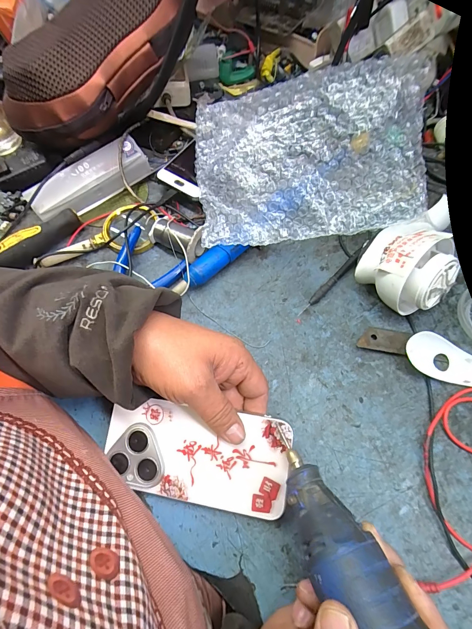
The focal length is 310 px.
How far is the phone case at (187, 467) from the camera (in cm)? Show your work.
Opposite edges: (105, 443), (288, 471)
Real size ≈ 15.6 cm
Apparent size = √((288 − 105)² + (471 − 443)²) = 185 px
Depth = focal length × real size ÷ apparent size = 310 × 15.6 ÷ 185 = 26.1 cm
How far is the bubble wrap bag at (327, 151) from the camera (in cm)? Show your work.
Opposite edges: (195, 151), (422, 151)
Real size ≈ 24.2 cm
Apparent size = 422 − 195 = 227 px
Depth = focal length × real size ÷ apparent size = 310 × 24.2 ÷ 227 = 33.0 cm
